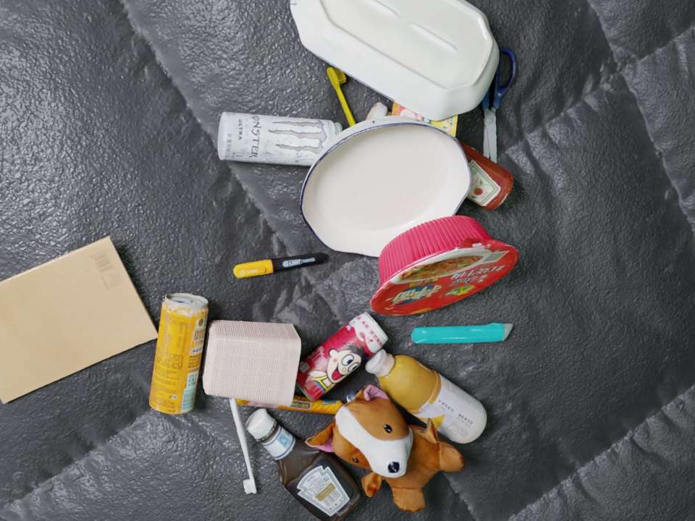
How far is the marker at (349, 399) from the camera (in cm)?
94.0
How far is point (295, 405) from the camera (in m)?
0.90
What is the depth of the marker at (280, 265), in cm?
86.5
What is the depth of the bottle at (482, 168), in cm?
85.3
